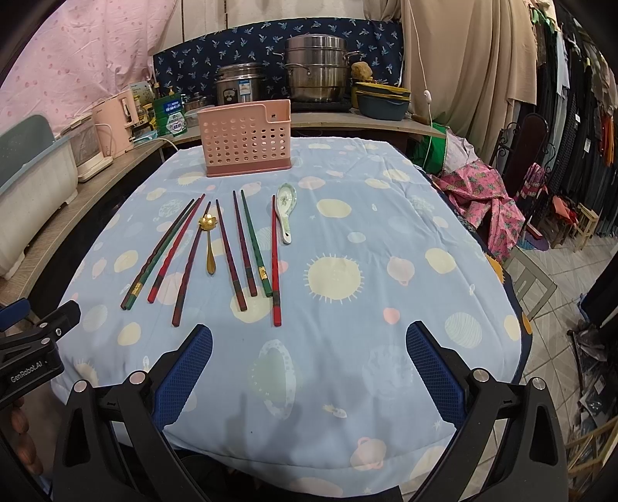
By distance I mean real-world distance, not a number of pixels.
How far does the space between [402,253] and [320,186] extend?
0.635ft

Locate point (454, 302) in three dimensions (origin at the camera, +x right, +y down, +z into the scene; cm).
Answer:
(16.5, 5.0, 23.7)

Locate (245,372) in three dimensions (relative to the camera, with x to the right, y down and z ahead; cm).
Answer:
(-5.7, 9.8, 18.7)

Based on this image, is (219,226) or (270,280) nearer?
(270,280)

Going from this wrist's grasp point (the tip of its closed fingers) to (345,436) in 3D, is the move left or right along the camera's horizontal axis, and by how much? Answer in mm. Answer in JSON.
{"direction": "right", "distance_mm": 26}

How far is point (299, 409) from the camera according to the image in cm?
16.6

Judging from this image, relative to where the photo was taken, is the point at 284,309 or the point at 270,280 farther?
the point at 270,280

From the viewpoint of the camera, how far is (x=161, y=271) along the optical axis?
266 millimetres

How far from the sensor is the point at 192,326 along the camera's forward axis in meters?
0.218

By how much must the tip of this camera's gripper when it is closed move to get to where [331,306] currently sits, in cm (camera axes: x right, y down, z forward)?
(2.0, 1.1, 11.1)

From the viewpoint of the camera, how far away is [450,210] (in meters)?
0.375

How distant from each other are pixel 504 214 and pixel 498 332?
2.598ft

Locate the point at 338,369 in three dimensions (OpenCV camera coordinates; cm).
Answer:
(2.4, 9.5, 19.1)

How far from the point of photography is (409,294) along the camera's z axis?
0.817 feet

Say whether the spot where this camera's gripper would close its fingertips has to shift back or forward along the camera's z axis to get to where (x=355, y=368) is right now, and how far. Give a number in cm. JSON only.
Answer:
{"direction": "forward", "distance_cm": 6.2}

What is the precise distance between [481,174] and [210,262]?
1.069m

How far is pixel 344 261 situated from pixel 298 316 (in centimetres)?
9.2

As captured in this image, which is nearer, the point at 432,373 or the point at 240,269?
the point at 432,373

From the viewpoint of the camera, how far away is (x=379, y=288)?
0.839 ft

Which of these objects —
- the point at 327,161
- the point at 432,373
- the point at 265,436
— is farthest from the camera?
the point at 327,161

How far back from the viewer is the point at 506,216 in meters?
0.705

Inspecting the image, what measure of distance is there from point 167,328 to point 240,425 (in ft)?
0.421

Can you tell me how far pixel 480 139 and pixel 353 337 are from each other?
55.58 inches

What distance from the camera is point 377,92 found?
72.3cm

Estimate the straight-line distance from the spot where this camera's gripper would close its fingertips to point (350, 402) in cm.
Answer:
9.5

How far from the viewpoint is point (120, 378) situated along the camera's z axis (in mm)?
163

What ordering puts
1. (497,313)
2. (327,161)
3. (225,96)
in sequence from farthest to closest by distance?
1. (225,96)
2. (327,161)
3. (497,313)
